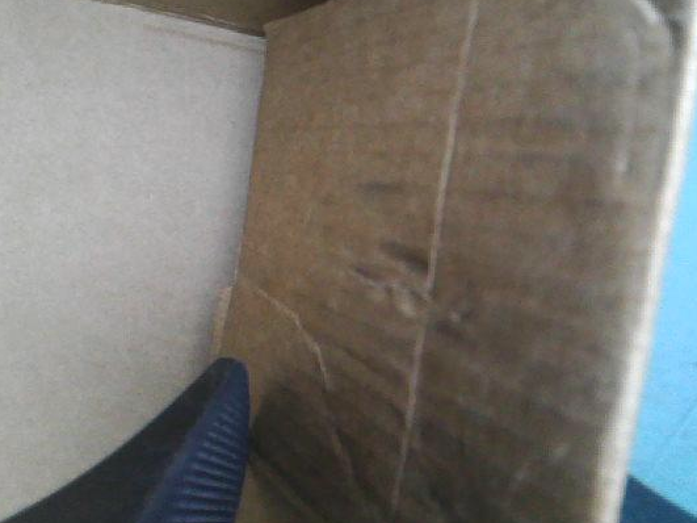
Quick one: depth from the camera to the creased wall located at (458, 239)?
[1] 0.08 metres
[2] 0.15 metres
1
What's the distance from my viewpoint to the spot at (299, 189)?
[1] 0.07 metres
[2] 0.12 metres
2
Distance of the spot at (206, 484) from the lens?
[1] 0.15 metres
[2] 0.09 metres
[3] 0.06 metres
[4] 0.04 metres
2
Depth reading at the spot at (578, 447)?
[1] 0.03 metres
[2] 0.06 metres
2
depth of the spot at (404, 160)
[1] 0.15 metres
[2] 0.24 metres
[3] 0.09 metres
3
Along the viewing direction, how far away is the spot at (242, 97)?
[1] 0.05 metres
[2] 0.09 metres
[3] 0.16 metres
3
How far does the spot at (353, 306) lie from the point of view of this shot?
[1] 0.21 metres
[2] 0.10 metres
2
